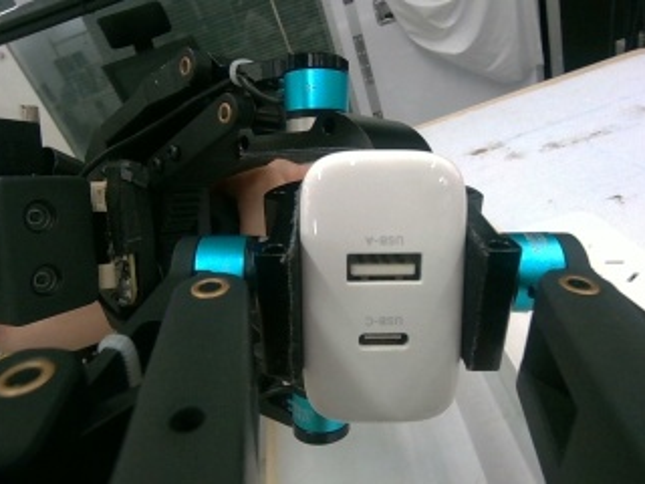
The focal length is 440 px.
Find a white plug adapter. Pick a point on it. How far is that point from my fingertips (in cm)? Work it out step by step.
Where the fingertips would meet: pixel (368, 266), depth ≈ 11.2 cm
White plug adapter: pixel (383, 196), depth ≈ 8.9 cm
Forward = object depth - fingertip depth = 8.9 - 11.2 = -2.3 cm
Right of the fingertips ≈ 0.1 cm
Down from the fingertips ≈ -1.6 cm
Total distance = √(forward² + right² + down²) = √((-2.3)² + 0.1² + (-1.6)²) = 2.8 cm
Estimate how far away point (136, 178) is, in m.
0.135
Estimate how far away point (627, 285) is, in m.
0.198
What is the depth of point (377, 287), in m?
0.091
